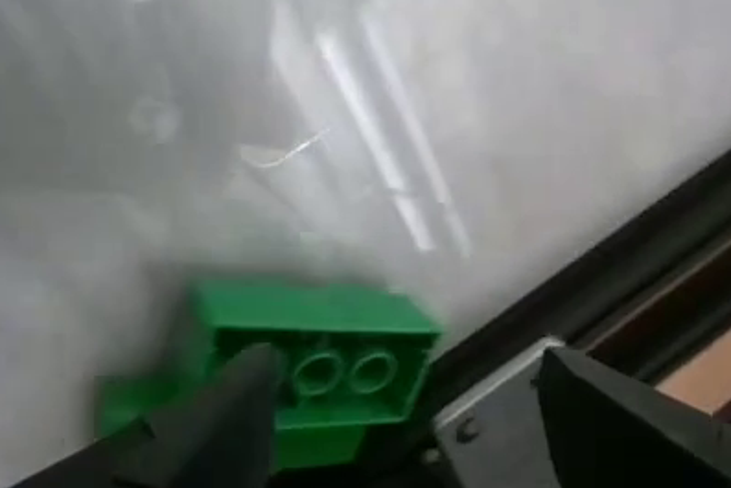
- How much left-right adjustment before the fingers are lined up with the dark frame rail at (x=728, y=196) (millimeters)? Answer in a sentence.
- The left/right gap between the gripper fingers and the dark frame rail at (x=728, y=196) measures 123 millimeters to the right.
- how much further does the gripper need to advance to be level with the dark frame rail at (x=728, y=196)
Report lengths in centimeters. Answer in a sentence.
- The dark frame rail at (x=728, y=196) lies ahead of the gripper tips, along the gripper axis, by 11.6 centimeters.
